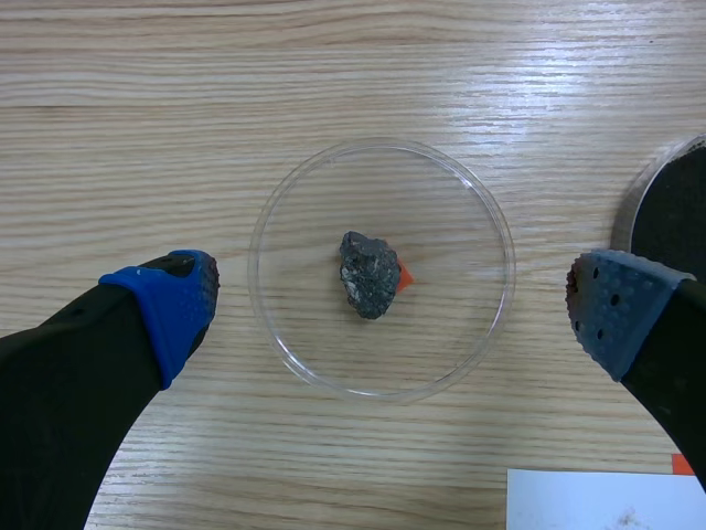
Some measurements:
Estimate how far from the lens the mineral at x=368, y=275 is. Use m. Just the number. 0.142
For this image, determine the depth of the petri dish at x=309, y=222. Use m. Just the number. 0.159
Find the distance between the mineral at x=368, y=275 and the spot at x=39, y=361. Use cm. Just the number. 9.5
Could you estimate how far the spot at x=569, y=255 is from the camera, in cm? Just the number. 15.1
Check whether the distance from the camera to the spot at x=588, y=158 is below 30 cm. yes
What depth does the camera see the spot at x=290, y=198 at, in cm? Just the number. 15.9
